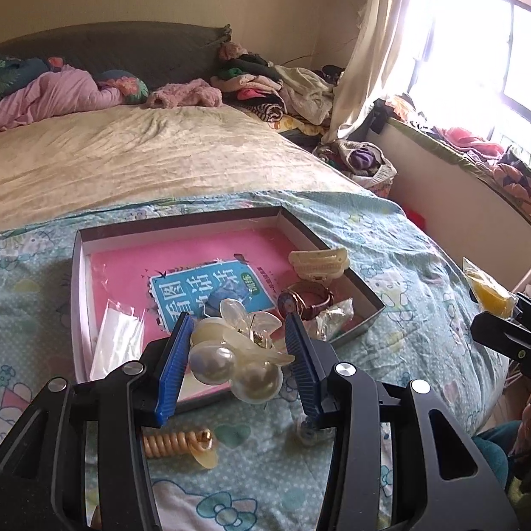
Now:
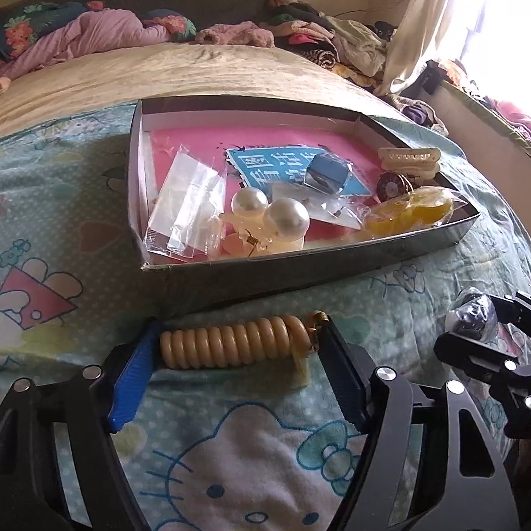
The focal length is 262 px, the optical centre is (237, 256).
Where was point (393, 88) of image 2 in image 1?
[340, 134]
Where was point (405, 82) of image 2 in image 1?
[352, 127]
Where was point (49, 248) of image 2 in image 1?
[30, 376]
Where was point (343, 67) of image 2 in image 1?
[290, 118]
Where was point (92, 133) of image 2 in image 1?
[44, 256]
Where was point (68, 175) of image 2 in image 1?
[30, 309]
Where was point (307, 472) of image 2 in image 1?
[205, 519]
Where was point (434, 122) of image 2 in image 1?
[381, 163]
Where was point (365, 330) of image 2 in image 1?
[247, 433]
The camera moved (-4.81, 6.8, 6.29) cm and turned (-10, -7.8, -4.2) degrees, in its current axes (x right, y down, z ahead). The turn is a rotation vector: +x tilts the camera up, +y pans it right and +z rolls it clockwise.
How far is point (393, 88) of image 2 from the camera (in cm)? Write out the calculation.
Same point in image 1: (340, 134)
Lens distortion: too large to triangulate
Depth ≈ 118.4 cm
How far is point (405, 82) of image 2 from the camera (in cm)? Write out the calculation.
Same point in image 1: (352, 127)
Lens distortion: too large to triangulate
Depth ≈ 115.3 cm
